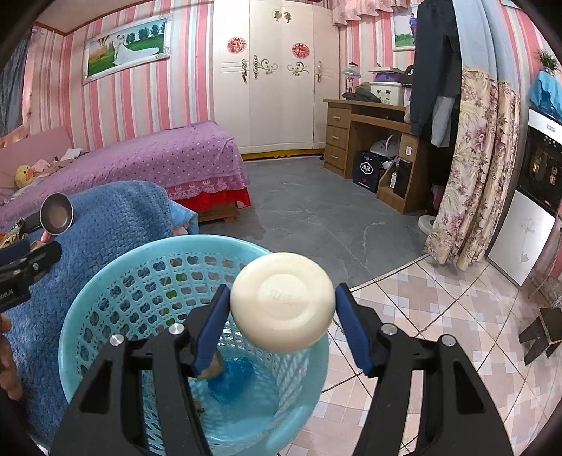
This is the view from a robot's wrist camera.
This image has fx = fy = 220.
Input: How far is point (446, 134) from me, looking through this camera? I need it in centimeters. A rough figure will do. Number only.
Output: 82
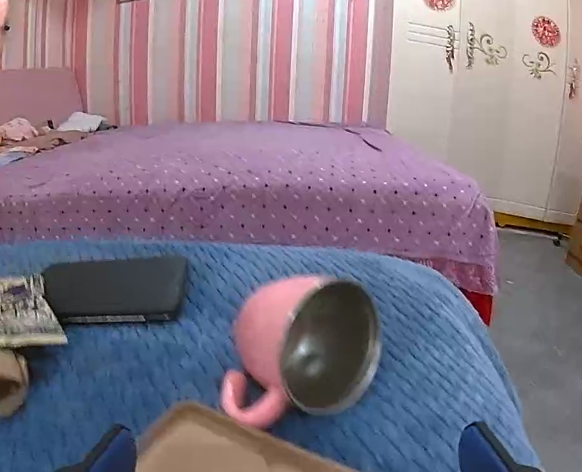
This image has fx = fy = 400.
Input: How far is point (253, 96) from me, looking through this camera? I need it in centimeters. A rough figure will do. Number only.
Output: 275
